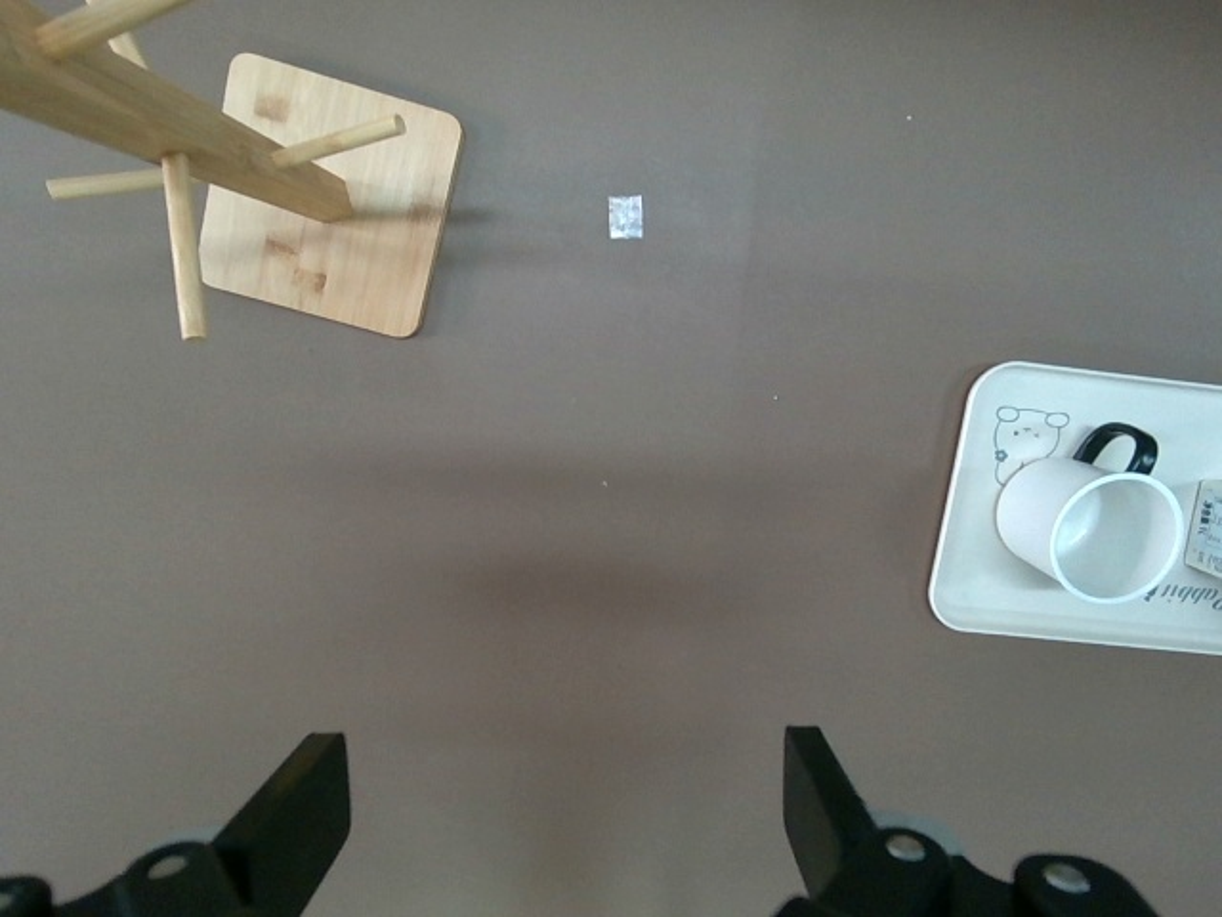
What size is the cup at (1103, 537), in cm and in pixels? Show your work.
True span ≈ 11.5 cm
Edge pixels: (1062, 459), (1134, 596)
Apparent span = sqrt((1134 - 1062)^2 + (596 - 459)^2) = 155 px
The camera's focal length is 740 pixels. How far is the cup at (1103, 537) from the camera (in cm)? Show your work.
Distance from the camera = focal length * true span / apparent span = 740 * 11.5 / 155 = 54.9 cm
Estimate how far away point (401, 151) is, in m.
0.510
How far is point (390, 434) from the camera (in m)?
0.557
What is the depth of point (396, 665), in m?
0.593
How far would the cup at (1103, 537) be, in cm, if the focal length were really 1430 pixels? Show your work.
Distance from the camera = focal length * true span / apparent span = 1430 * 11.5 / 155 = 106.1 cm
